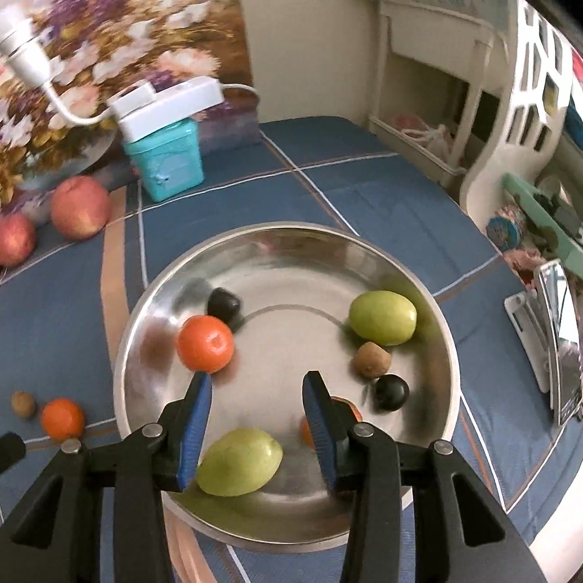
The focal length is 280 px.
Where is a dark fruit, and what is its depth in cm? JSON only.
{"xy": [391, 391], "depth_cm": 16.0}
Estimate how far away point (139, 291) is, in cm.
22.7
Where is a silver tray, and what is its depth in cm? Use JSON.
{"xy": [297, 276], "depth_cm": 22.9}
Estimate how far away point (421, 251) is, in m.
0.240
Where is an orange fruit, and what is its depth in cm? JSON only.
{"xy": [205, 341], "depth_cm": 17.4}
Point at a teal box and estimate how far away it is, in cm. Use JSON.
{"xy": [167, 158], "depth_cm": 26.1}
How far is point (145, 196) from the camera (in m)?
0.312
